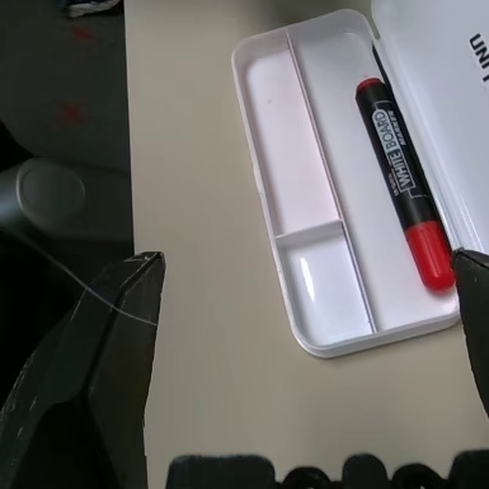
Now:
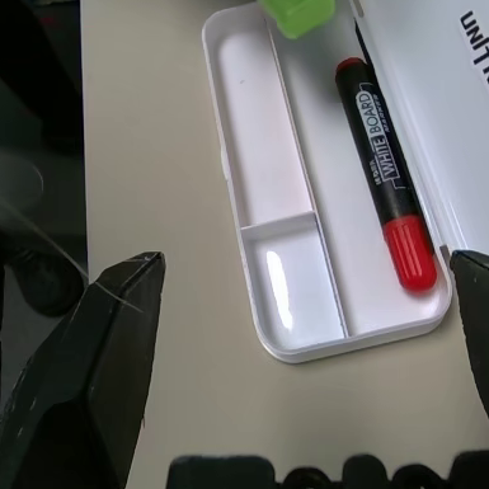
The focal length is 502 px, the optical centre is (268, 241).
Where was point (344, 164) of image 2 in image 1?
[367, 175]
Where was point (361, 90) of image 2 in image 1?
[376, 109]
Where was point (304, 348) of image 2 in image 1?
[335, 344]
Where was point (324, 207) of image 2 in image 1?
[350, 216]
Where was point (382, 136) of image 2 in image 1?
[398, 150]
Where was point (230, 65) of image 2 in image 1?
[258, 86]
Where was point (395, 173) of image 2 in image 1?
[411, 183]
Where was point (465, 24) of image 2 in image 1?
[474, 45]
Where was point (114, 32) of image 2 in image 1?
[151, 59]
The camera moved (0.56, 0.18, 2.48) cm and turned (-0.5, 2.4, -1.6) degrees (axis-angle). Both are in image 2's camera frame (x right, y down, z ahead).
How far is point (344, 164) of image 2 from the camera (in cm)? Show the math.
Match in image 1: (367, 175)
Lens distortion: small
With the camera's turn undone = (367, 175) rotated by (0.5, -2.4, 1.6) degrees = (347, 174)
Shift in y = 174 - 164 = 10 px
Pixels from centre = 174 - 241 = -67 px
Depth = (focal length * move down - pixels from centre * move ahead) / shift = (502 * 0.18 - (-67) * 2.48) / 10 = (90.36 - (-166.16)) / 10 = 256.52 / 10 = 25.7 cm
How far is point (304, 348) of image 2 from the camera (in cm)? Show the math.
Match in image 1: (335, 344)
Lens distortion: small
With the camera's turn undone = (335, 344) rotated by (0.5, -2.4, 1.6) degrees = (311, 341)
Shift in x = 311 - 304 = 7 px, too small to triangulate
Depth by eye ~ 21.5 cm
